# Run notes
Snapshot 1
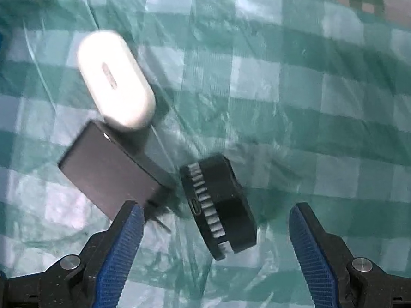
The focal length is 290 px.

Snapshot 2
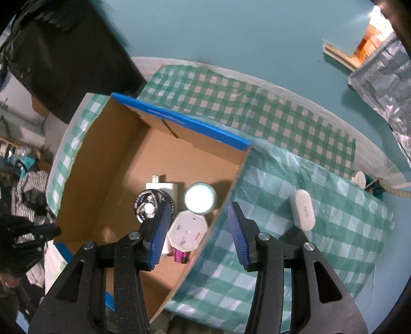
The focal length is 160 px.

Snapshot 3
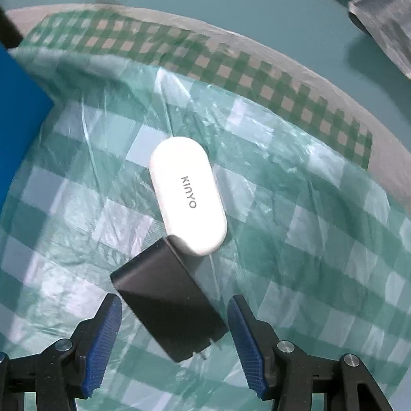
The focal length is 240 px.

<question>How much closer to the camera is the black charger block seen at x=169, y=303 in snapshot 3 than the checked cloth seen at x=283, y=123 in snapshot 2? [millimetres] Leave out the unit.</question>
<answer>484</answer>
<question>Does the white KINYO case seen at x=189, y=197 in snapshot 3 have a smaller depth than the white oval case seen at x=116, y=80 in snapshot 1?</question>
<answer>Yes</answer>
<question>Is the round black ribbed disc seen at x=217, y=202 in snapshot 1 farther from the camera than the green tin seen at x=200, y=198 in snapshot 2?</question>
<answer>No</answer>
